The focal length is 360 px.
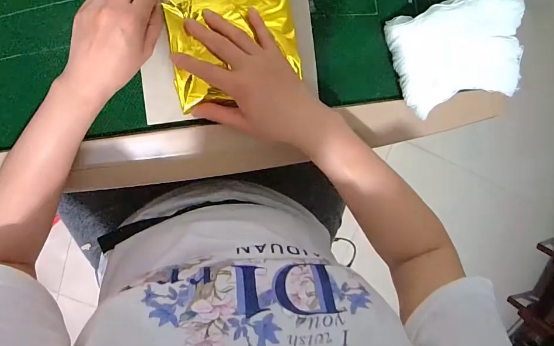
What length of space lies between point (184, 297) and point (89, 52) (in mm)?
214

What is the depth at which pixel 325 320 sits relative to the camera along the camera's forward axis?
251mm

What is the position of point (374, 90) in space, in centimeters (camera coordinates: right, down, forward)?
(12.3, -9.7, 42.2)

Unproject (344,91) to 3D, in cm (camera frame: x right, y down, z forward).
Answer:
(8.2, -9.4, 41.4)

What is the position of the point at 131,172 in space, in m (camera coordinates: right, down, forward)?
(-0.184, 0.002, 0.432)

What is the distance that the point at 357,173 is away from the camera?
341mm

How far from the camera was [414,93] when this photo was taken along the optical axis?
0.40m

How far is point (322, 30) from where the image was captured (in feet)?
1.28

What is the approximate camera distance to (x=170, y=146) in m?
0.37

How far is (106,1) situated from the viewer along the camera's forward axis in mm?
253

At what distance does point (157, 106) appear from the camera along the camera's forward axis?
0.35 m

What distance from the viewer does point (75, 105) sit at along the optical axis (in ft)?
0.86

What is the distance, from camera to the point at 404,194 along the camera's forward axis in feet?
1.13
